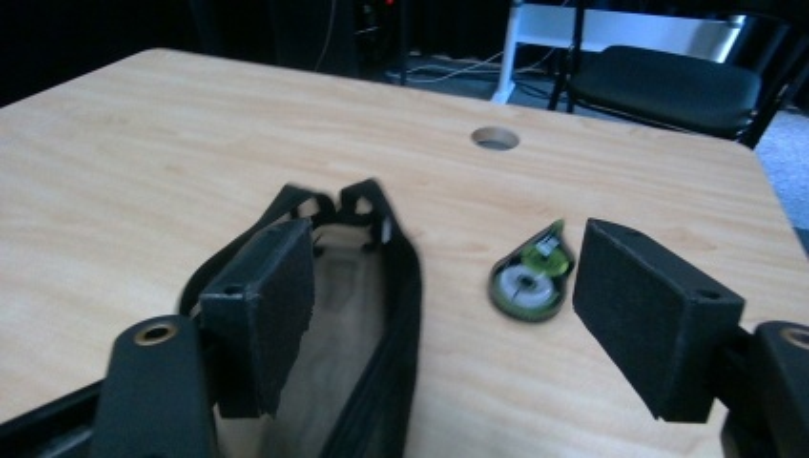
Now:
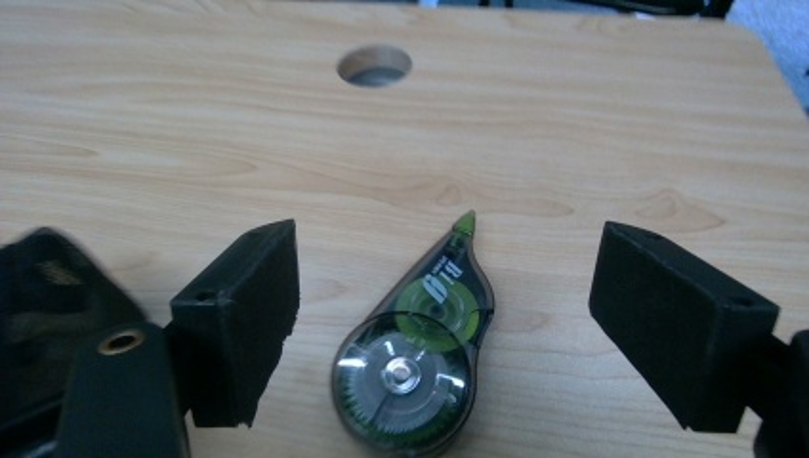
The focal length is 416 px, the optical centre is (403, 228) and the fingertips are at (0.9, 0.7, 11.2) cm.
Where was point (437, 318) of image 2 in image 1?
[544, 262]
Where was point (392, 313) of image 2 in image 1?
[519, 257]
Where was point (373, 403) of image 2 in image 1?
[512, 290]
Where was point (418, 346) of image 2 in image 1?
[536, 270]
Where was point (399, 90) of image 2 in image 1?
[512, 154]
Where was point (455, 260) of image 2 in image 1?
[554, 238]
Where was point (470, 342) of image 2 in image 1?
[564, 274]
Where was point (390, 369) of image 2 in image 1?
[522, 277]
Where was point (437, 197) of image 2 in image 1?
[539, 213]
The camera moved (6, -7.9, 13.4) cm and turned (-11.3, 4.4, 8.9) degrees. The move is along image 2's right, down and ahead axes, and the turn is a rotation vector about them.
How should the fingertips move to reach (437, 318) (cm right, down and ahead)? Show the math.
Same point in image 1: (544, 262)
Lens distortion: small
Without the rotation = (544, 262) rotated by (11.3, -4.4, -8.9) degrees = (507, 161)
Shift in y = 161 - 318 = -157 px
Pixels from centre = 161 - 228 = -67 px
Depth = (focal length × move down - pixels from centre × move ahead) / shift = (416 × (-7.9) - (-67) × 13.4) / (-157) = (-3286.4 - (-897.8)) / (-157) = -2388.6 / (-157) = 15.2 cm
Right of the camera = (x - centre x) × depth / focal length = (437 - 403) × 15.2 / 416 = 1.2 cm
Down from the camera = (y - centre y) × depth / focal length = (318 - 228) × 15.2 / 416 = 3.3 cm
From the fingertips = (right, down, depth) - fingertips = (1.2, 3.3, 15.2) - (0.9, 0.7, 11.2) = (0.3, 2.6, 4.0) cm
Would closing now pinch that exact spot? no
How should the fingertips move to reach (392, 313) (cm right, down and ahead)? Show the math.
Same point in image 1: (519, 257)
Lens distortion: small
Without the rotation = (519, 257) rotated by (11.3, -4.4, -8.9) degrees = (483, 159)
Shift in y = 159 - 313 = -154 px
Pixels from centre = 159 - 228 = -69 px
Depth = (focal length × move down - pixels from centre × move ahead) / shift = (416 × (-7.9) - (-69) × 13.4) / (-154) = (-3286.4 - (-924.6)) / (-154) = -2361.8 / (-154) = 15.3 cm
Right of the camera = (x - centre x) × depth / focal length = (392 - 403) × 15.3 / 416 = -0.4 cm
Down from the camera = (y - centre y) × depth / focal length = (313 - 228) × 15.3 / 416 = 3.1 cm
From the fingertips = (right, down, depth) - fingertips = (-0.4, 3.1, 15.3) - (0.9, 0.7, 11.2) = (-1.3, 2.4, 4.1) cm
Would closing now pinch that exact spot? no
